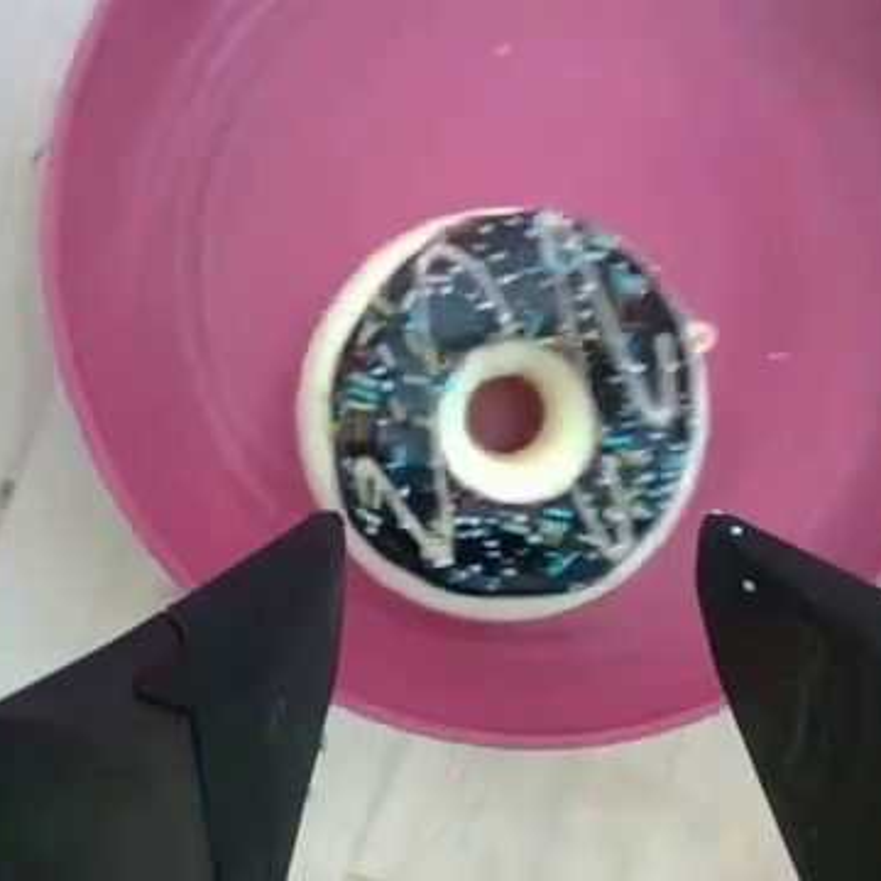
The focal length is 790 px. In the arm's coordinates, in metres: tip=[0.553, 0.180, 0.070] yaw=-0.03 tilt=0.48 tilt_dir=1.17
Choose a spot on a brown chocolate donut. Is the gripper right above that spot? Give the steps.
Brown chocolate donut: pixel (507, 417)
Spot straight below the gripper: (458, 552)
Offset right in the picture ≈ 0.011 m
Offset up in the picture ≈ 0.026 m
Picture right, in the arm's axes = (cos(yaw), sin(yaw)) = (cos(-0.03), sin(-0.03)) = (1.000, -0.030)
Picture up, in the arm's axes = (-sin(yaw), cos(yaw)) = (0.030, 1.000)
Move = offset right * picture right + offset up * picture up = 0.011 * (1.000, -0.030) + 0.026 * (0.030, 1.000) = (0.012, 0.026) m
Target = tip + move = (0.553, 0.180) + (0.012, 0.026) = (0.565, 0.206) m
Length of the move = sqrt(0.012^2 + 0.026^2) = 0.029 m
Lined up (within 0.02 m)? 0.029 >= 0.02, so no
